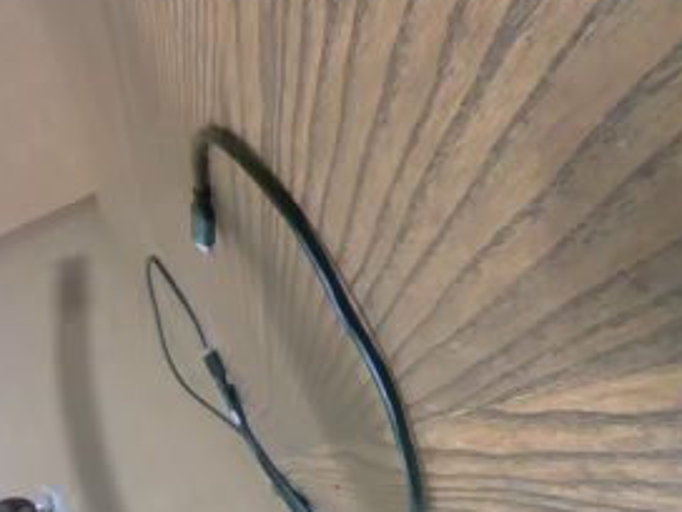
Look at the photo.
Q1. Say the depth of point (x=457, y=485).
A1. About 23.5 cm.

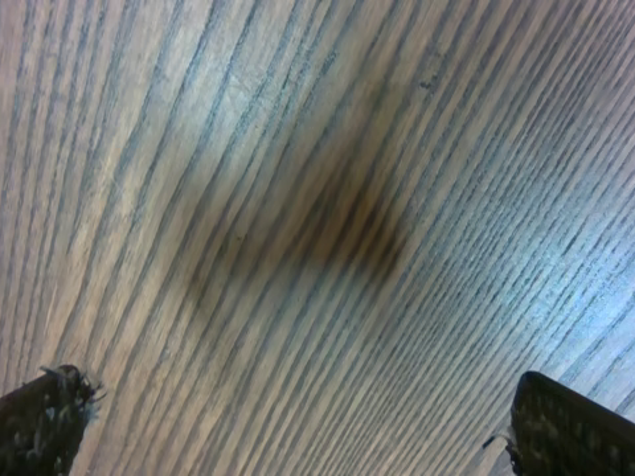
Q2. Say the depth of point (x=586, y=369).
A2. About 13.9 cm.

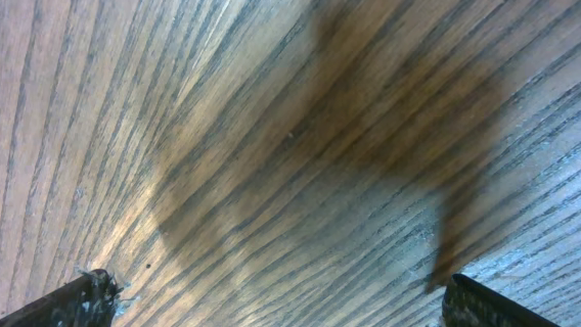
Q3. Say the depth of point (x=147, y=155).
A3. About 10.5 cm.

